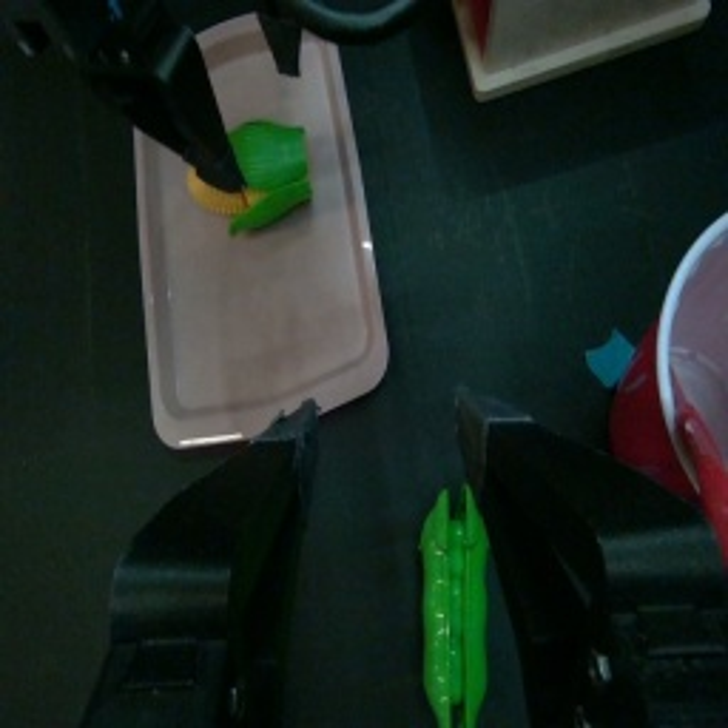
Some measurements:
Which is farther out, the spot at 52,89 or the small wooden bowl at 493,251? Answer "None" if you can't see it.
None
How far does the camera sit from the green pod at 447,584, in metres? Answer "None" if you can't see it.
0.25 metres.
